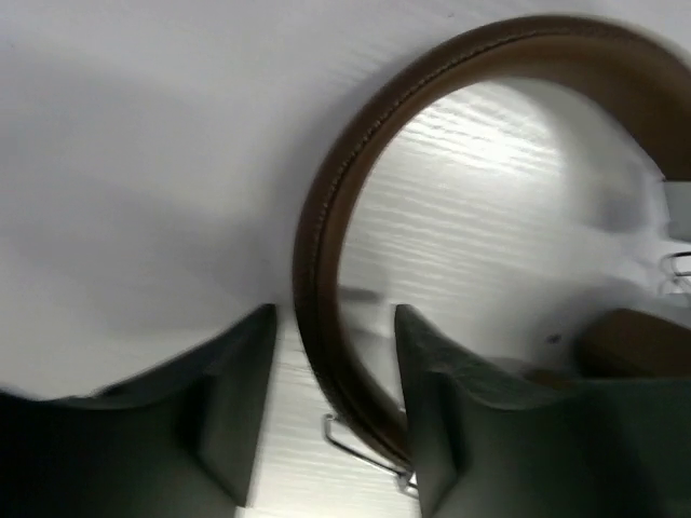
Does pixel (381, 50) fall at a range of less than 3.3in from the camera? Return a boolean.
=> False
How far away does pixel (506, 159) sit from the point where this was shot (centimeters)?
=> Close to 15.1cm.
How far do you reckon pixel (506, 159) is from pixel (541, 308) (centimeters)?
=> ~6.3cm
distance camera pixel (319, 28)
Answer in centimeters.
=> I'd estimate 12.9cm.
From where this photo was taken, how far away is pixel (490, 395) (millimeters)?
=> I'd say 69mm.
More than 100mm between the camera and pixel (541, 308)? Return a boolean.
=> True
